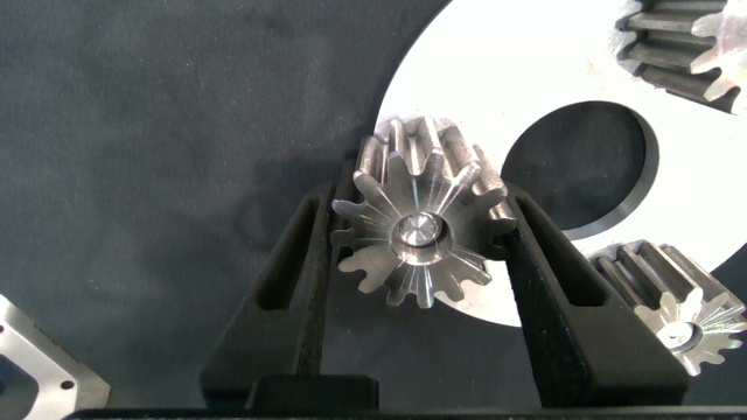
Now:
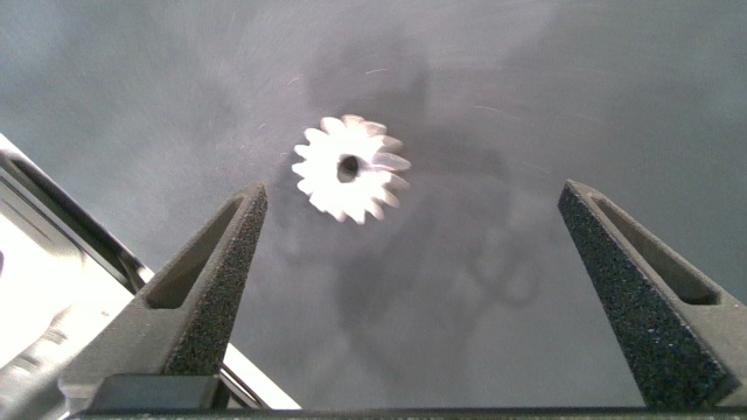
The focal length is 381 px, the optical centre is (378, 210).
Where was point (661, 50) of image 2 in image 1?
out of view
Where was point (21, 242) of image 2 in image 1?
[52, 367]
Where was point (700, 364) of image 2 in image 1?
on the gripper
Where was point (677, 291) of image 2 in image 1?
on the gripper
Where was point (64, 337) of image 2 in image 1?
out of view
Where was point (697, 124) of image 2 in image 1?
out of view
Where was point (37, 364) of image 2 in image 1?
out of view
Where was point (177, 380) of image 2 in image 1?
on the gripper
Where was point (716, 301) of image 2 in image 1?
on the gripper
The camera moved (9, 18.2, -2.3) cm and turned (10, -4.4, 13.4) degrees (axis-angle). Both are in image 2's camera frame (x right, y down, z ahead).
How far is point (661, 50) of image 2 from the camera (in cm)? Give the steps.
Match in image 1: out of view, so can't triangulate
Depth ≈ 18.6 cm
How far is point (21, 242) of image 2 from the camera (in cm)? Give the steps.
Match in image 1: (52, 367)
Lens distortion: small
Corrected for the turn = (52, 367) rotated by (-10, 4.4, -13.4) degrees = (122, 513)
Parallax in y = 513 - 242 = 271 px
Pixels from centre = 513 - 210 = 303 px
Depth = (focal length × move down - pixels from centre × move ahead) / parallax = (381 × 18.2 - 303 × (-2.3)) / 271 = (6934.2 - (-696.9)) / 271 = 7631.1 / 271 = 28.2 cm
